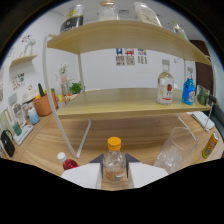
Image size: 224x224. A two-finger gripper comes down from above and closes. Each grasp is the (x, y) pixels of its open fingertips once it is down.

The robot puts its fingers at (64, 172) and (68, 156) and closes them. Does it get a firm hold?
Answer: Yes

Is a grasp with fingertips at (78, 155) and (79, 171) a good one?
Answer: No

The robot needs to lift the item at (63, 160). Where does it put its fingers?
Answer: [[61, 168], [73, 158]]

